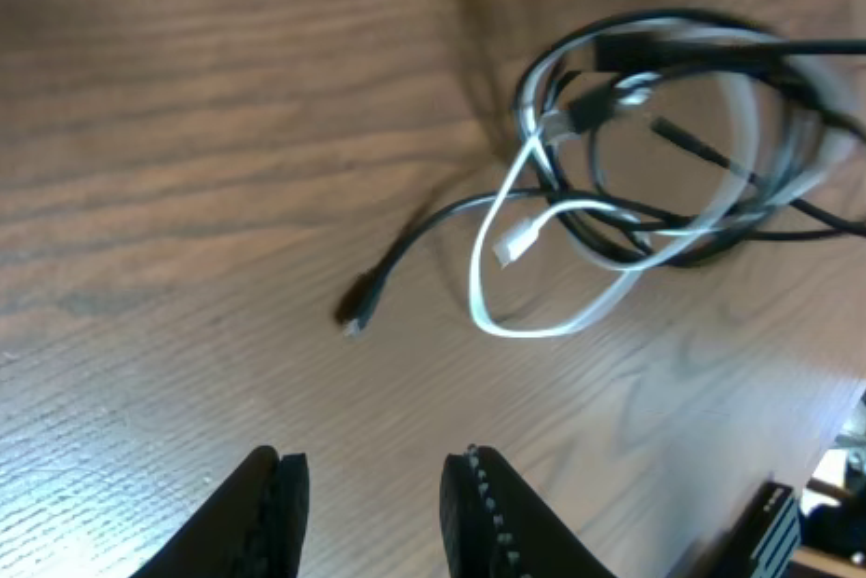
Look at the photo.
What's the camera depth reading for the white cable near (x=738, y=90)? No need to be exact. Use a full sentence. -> Seen from the camera, the white cable near (x=738, y=90) lies at a depth of 0.50 meters.
